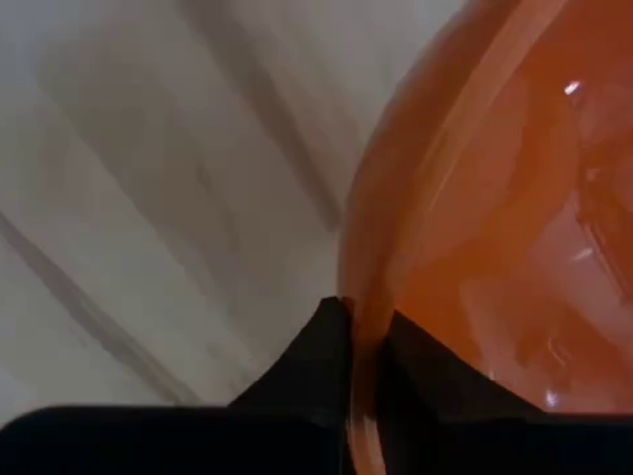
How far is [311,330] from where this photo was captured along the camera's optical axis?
84 millimetres

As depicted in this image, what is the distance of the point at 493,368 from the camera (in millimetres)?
150

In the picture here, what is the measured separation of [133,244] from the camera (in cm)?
19.2

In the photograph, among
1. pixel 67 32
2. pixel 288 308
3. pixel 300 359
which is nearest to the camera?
pixel 300 359

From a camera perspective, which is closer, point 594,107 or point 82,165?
point 594,107

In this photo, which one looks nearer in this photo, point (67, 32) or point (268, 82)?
point (67, 32)

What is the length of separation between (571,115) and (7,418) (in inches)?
9.82

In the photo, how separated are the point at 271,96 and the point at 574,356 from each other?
0.562 ft

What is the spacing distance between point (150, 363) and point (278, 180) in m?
0.11

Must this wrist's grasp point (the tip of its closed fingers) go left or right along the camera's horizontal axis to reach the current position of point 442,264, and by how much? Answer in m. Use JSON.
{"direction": "right", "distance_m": 0.031}

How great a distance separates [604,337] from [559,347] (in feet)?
0.06

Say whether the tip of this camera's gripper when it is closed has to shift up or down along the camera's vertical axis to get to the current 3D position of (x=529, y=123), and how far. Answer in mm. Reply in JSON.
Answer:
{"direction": "up", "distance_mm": 55}

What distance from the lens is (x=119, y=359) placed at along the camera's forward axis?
0.647 ft

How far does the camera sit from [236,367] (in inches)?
8.77

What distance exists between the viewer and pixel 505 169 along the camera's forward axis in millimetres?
139

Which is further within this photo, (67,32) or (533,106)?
(67,32)

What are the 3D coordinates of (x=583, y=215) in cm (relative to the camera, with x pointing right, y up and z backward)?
(9.6, 0.8, -15.3)

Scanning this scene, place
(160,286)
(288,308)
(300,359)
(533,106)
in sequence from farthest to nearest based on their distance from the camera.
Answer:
(288,308) → (160,286) → (533,106) → (300,359)

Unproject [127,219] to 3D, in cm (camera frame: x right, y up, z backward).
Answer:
(-8.4, 0.8, -19.0)

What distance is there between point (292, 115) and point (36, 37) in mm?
111

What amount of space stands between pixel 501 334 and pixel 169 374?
0.15 meters

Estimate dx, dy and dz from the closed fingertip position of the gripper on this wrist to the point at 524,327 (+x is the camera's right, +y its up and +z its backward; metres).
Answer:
(0.065, -0.013, -0.045)

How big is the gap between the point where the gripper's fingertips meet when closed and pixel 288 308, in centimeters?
12.5

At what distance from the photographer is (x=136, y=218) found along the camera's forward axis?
7.53 inches

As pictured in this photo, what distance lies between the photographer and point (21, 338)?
0.585 feet

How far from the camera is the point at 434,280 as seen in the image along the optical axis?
0.14m

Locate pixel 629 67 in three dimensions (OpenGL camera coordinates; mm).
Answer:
(100, 54, -136)
